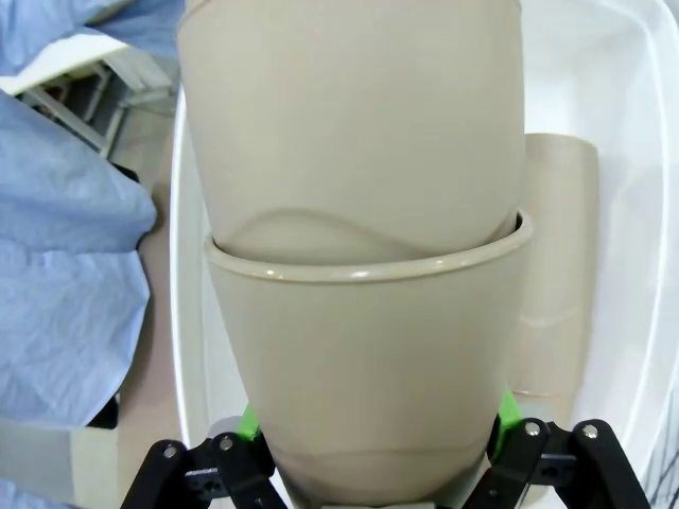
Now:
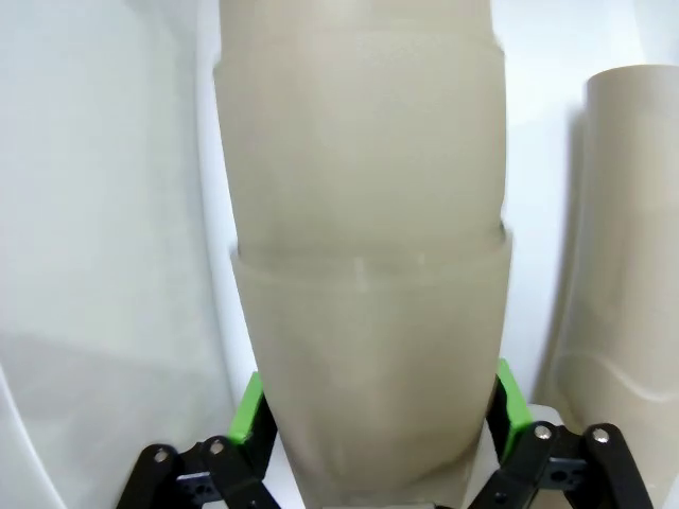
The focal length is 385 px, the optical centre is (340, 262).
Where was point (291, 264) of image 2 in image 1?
moved
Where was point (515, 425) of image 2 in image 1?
on the gripper
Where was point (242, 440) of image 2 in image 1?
on the gripper
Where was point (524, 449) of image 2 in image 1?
on the gripper
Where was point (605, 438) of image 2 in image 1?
on the gripper
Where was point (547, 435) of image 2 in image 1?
on the gripper
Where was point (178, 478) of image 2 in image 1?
on the gripper
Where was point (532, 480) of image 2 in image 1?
on the gripper
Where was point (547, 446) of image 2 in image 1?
on the gripper
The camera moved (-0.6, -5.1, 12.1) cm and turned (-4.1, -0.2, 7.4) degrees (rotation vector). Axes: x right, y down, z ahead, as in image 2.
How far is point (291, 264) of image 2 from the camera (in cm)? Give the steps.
Match in image 1: it moved, so can't triangulate
Depth: about 6.5 cm
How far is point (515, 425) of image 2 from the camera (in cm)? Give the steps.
Match in image 1: it moves with the camera, so can't triangulate
Depth: about 9.0 cm
